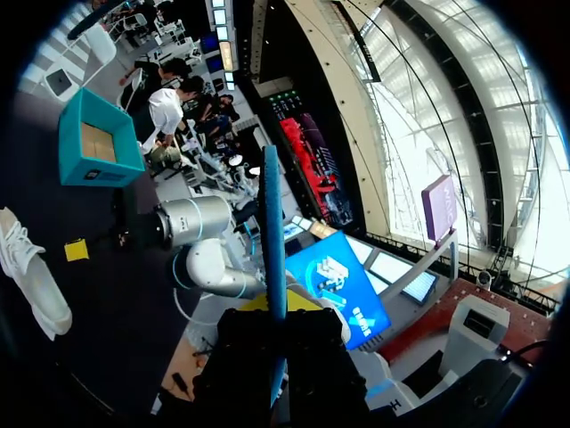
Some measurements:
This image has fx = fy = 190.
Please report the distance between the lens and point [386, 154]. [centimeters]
518cm.
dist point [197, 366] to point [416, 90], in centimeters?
688cm.
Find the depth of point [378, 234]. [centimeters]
625cm.
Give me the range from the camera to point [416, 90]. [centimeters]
323cm.
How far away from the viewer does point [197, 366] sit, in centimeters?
127cm.
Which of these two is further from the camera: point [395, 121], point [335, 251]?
Point [395, 121].
